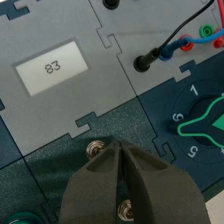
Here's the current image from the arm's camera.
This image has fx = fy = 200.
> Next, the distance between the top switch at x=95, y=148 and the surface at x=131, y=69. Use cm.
7.0 cm
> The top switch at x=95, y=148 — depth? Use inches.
6.2 in
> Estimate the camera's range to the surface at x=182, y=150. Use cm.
17.3 cm
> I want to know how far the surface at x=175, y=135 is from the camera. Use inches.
6.8 in
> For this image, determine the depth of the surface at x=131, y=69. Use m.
0.166 m
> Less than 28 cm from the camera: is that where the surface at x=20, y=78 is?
yes
